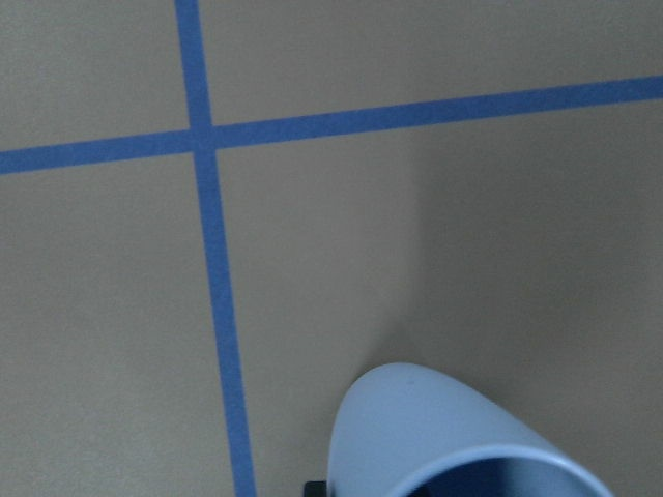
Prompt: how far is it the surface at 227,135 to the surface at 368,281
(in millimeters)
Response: Estimated: 91 millimetres.

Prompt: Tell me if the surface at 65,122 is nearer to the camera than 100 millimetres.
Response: No

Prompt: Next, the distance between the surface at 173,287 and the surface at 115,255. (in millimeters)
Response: Straight line: 30 millimetres.

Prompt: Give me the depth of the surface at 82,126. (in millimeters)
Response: Approximately 213 millimetres.

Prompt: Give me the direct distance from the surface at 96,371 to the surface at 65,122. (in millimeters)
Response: That's roughly 114 millimetres.

